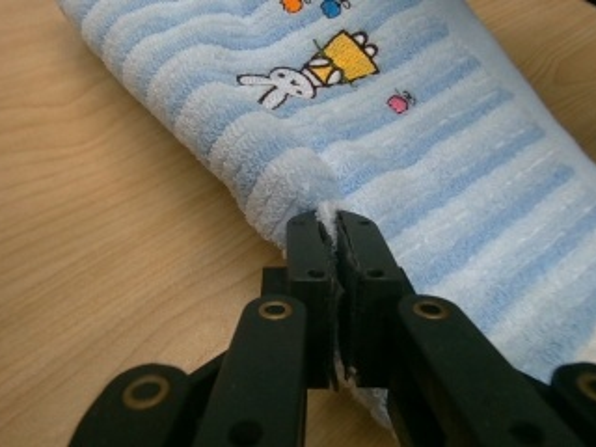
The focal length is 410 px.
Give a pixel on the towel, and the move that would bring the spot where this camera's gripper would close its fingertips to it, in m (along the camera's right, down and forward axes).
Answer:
(412, 140), offset (0.041, -0.037, 0.058)

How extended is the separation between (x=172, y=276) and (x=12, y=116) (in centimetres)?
10.0

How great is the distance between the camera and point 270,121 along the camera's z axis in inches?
5.01

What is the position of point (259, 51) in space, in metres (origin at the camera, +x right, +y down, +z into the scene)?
(-0.017, -0.074, 0.174)

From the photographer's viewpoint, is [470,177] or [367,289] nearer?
[367,289]

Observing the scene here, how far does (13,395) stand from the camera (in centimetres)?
10.6

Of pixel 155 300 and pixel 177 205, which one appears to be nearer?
pixel 155 300

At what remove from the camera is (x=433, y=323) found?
6.8 centimetres

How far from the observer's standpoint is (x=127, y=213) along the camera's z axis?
143 mm

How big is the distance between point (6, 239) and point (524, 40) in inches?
11.49

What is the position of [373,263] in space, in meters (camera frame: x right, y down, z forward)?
(0.015, 0.008, 0.083)

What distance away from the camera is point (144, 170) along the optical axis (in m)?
0.154

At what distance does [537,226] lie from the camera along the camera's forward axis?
16.2 cm

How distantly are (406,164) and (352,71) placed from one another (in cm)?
5.0

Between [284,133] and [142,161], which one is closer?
[284,133]

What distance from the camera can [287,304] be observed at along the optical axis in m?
0.073

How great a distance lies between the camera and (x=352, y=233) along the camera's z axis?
0.096 m
